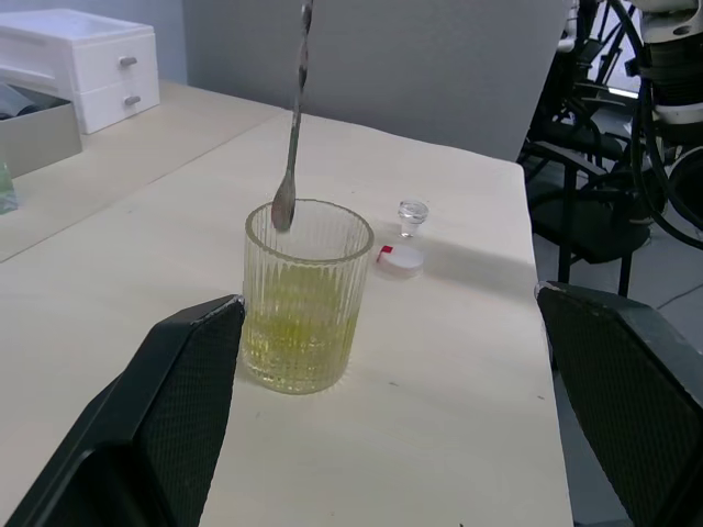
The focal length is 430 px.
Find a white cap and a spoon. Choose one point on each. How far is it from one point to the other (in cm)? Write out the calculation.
White cap: pixel (401, 260), depth ≈ 38.8 cm
Spoon: pixel (283, 202), depth ≈ 24.8 cm
Offset in the image plane ≈ 9.0 cm
Depth offset = 38.8 − 24.8 = 14.0 cm
Distance = √(offset in the image plane² + depth offset²) = √(9.0² + 14.0²) = 16.6 cm
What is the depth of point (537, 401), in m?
0.288
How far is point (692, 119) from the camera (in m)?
0.282
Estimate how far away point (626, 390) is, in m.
0.070
